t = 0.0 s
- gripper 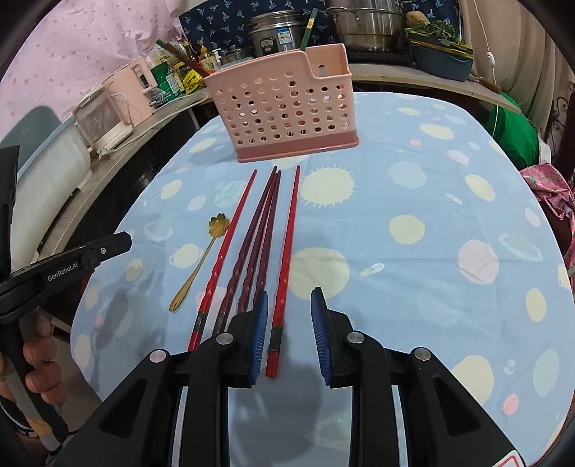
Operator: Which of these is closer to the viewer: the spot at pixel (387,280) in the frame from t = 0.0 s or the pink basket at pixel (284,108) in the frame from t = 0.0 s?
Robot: spot at pixel (387,280) in the frame from t = 0.0 s
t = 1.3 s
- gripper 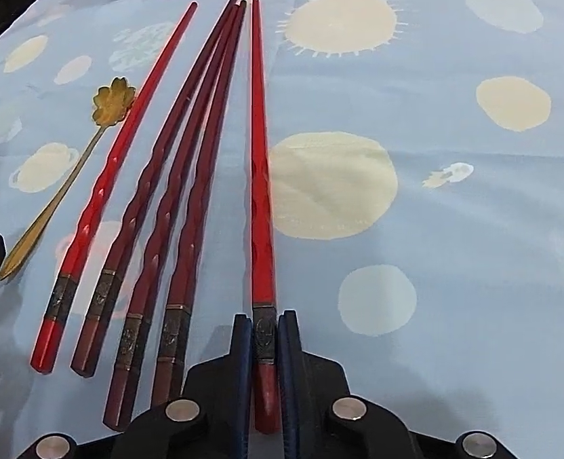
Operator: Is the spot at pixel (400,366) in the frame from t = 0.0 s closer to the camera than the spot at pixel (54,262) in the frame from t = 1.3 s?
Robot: Yep
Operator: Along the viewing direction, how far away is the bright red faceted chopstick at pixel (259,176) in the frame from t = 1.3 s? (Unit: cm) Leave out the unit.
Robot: 15.9
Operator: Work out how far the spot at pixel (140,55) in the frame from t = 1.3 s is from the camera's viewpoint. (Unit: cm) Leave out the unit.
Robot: 23.1
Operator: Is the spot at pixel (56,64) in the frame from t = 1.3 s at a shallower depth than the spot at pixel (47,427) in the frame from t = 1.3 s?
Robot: Nope
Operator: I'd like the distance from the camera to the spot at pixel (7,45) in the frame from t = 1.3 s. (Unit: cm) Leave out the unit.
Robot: 30.5
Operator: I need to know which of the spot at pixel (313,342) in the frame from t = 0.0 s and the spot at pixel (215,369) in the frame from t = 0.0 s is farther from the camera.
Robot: spot at pixel (313,342) in the frame from t = 0.0 s
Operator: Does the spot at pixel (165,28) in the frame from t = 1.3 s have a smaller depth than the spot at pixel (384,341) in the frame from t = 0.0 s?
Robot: Nope
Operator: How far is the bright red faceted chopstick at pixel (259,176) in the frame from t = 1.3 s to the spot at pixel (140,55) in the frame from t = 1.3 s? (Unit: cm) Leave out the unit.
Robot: 13.7
